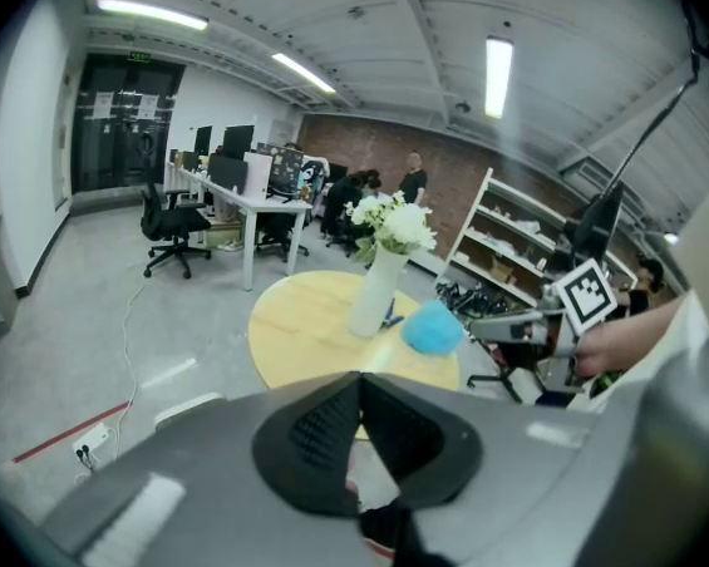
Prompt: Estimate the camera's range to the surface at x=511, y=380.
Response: 1.46 meters

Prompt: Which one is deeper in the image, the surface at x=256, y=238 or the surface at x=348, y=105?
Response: The surface at x=348, y=105

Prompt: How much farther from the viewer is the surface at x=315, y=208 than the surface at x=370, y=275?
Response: 1.85 meters

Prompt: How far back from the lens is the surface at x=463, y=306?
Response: 2.30 meters

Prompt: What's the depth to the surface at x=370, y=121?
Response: 3.27 meters

